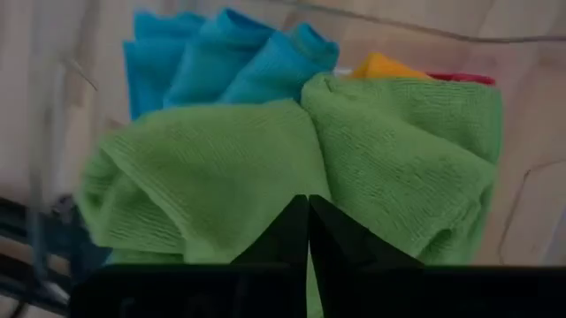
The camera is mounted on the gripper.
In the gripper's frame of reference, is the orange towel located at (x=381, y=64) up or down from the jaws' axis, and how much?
In the end effector's frame, the vertical correction needed to align with the orange towel located at (x=381, y=64) is 5.2 centimeters up.
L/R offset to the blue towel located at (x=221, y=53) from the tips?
4.6 centimeters to the left to line up with the blue towel located at (x=221, y=53).
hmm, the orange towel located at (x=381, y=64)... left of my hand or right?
My answer: right.
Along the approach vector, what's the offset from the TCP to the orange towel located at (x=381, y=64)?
Something like 7.6 centimeters.
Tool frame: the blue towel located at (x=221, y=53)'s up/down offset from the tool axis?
It's 5.8 centimeters up.
